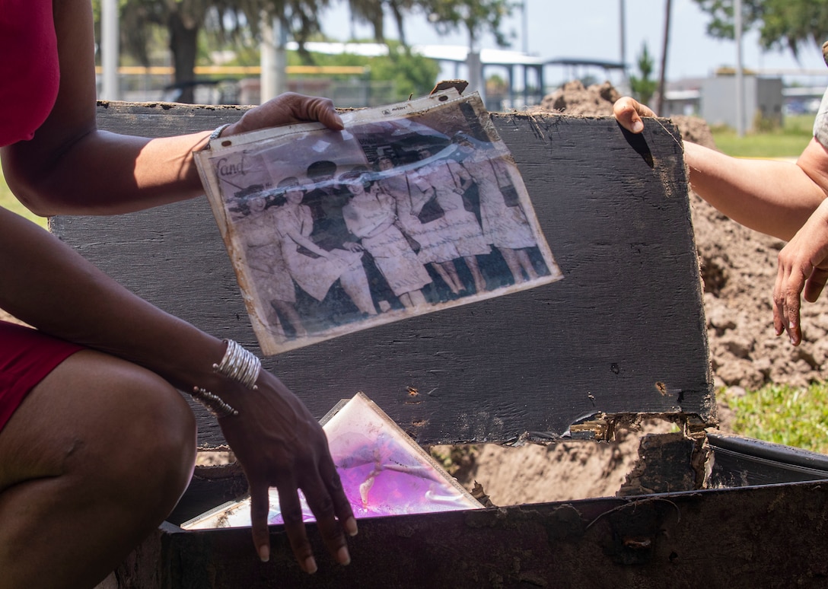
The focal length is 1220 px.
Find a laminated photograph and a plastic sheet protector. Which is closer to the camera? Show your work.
Laminated photograph: pixel (372, 218), depth ≈ 98.2 cm
Plastic sheet protector: pixel (365, 472), depth ≈ 123.5 cm
Comparison: 98.2 < 123.5
Answer: laminated photograph
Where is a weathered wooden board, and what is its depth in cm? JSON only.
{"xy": [489, 342], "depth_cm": 131.6}
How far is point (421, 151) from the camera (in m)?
1.010
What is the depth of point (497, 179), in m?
1.003
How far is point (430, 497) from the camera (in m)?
1.210
